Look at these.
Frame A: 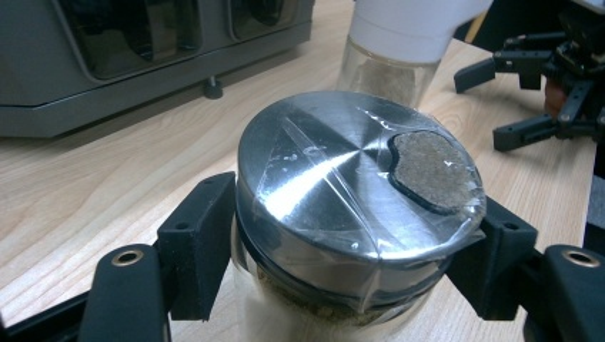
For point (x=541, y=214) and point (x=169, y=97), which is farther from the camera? Of the pair point (x=541, y=214) and point (x=169, y=97), the one farther out is point (x=169, y=97).
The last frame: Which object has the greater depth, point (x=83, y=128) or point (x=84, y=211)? Of point (x=83, y=128) and point (x=84, y=211), the more remote from the camera is point (x=83, y=128).
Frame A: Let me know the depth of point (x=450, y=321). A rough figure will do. Looking through the camera, point (x=450, y=321) is about 0.12m away.
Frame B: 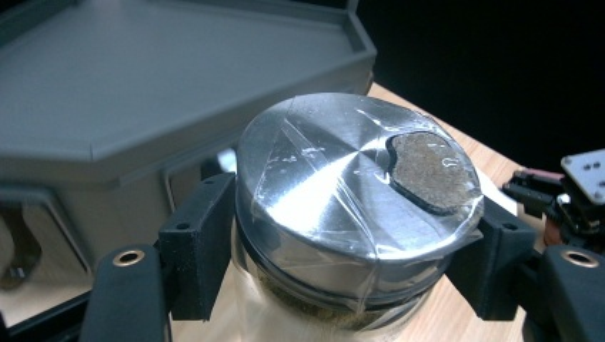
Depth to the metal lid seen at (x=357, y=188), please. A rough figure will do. The metal lid seen at (x=357, y=188) is at a depth of 0.07m.
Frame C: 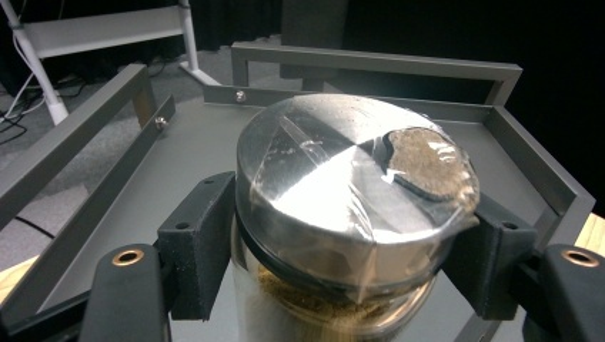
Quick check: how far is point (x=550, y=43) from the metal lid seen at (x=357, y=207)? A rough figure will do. The 3D distance between point (x=550, y=43) and the metal lid seen at (x=357, y=207) comes to 0.90m.
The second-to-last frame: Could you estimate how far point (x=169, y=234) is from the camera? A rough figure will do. The depth at point (x=169, y=234) is 0.07m.
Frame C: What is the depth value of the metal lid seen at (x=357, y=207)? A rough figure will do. Along the camera's viewing axis, the metal lid seen at (x=357, y=207) is 0.06m out.
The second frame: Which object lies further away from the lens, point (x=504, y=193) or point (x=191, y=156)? In terms of distance to the camera, between point (x=504, y=193) and point (x=191, y=156) the larger belongs to point (x=504, y=193).
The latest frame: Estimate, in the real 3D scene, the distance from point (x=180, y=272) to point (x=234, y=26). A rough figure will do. The direct distance between point (x=180, y=272) and point (x=234, y=26) works out to 3.18m.
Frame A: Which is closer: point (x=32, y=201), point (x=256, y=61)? Between point (x=32, y=201) and point (x=256, y=61), the lens is nearest to point (x=32, y=201).
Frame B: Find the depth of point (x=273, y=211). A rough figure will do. From where the picture was taken, point (x=273, y=211) is about 0.06m away.
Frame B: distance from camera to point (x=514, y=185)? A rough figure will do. From the look of it, point (x=514, y=185) is 0.34m from the camera.
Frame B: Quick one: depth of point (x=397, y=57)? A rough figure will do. The z-distance from the camera to point (x=397, y=57) is 1.02m.
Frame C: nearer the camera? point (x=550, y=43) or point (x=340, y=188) Of the two, point (x=550, y=43) and point (x=340, y=188), the one nearest the camera is point (x=340, y=188).
